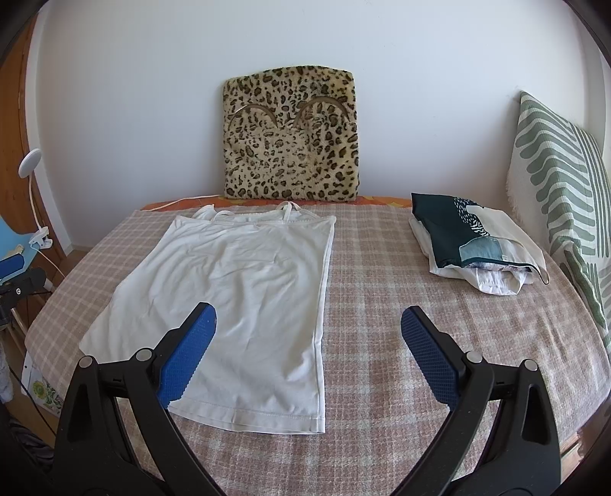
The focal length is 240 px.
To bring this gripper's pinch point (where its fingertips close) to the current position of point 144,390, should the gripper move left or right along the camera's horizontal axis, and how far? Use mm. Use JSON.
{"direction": "left", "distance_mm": 48}

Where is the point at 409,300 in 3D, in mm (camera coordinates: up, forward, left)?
(-83, 302, -144)

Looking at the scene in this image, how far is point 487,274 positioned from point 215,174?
0.753 m

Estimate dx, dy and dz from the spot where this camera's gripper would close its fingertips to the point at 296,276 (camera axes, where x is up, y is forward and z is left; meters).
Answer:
(-0.016, 0.227, 0.016)

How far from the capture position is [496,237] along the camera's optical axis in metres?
0.322

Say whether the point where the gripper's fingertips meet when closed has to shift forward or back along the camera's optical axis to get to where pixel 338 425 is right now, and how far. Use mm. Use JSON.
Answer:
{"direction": "forward", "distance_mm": 44}

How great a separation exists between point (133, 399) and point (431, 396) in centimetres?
26.0

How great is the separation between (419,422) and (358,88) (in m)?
0.688

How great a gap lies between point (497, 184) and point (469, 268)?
1.762 feet

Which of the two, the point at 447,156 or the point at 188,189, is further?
the point at 188,189

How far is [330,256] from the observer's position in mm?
392

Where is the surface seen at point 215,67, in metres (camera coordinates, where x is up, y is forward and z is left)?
(0.512, 0.514, 0.269)

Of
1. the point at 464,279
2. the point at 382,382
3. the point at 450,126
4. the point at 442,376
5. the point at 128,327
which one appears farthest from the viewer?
the point at 450,126

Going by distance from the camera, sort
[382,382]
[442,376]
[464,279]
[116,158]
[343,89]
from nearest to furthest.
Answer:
[442,376] → [382,382] → [464,279] → [343,89] → [116,158]

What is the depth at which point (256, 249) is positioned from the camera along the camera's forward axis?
41.2 cm

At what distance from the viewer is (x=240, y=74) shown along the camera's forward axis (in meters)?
0.523

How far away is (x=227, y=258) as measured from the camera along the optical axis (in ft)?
1.285

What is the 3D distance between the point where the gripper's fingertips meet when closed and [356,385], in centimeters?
14.8

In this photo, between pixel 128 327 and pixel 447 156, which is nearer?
pixel 128 327

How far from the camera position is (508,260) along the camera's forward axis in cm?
28.5

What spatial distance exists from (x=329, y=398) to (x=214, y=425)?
0.122m

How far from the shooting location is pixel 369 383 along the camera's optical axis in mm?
209

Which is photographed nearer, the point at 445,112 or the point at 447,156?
the point at 445,112

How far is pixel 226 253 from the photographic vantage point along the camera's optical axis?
1.321 ft

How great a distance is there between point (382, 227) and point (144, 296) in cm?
46.4

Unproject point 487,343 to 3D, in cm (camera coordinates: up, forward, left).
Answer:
(-13.5, 22.0, -23.7)

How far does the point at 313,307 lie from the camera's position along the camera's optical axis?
30.4cm
